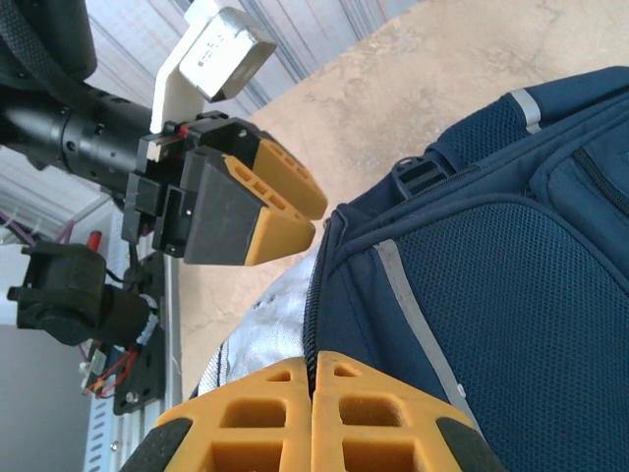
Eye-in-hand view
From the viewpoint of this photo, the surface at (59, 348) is 55.2cm away.
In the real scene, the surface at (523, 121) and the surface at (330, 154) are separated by 24.4cm, point to point.
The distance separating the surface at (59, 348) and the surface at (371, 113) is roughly 53.9cm.
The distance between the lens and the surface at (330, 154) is 45.7cm.
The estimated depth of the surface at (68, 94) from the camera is 20.0cm.
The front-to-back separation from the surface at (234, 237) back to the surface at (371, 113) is 25.7cm.
